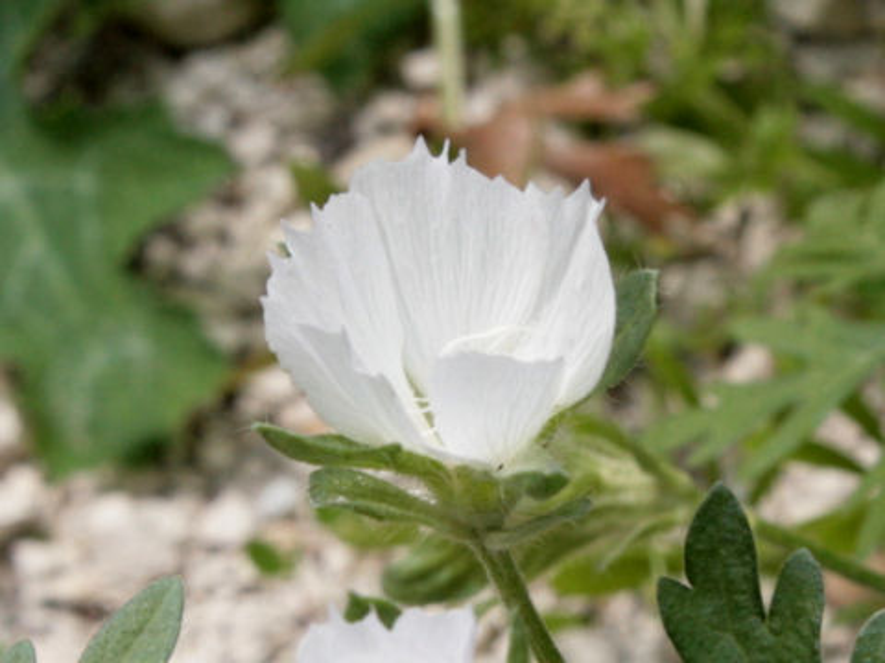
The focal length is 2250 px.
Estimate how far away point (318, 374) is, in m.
0.234
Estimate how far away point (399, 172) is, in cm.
24.2
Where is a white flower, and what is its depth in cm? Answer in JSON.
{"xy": [443, 310], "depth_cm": 24.6}
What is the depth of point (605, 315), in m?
0.233
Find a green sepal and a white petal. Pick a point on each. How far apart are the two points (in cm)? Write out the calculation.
Green sepal: at (353, 453), depth ≈ 22.8 cm
White petal: at (343, 326), depth ≈ 22.5 cm
Offset in the image plane ≈ 1.3 cm
Depth offset = 22.8 − 22.5 = 0.3 cm
Distance = √(offset in the image plane² + depth offset²) = √(1.3² + 0.3²) = 1.3 cm
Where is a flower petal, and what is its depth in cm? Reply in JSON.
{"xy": [456, 249], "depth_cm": 24.5}
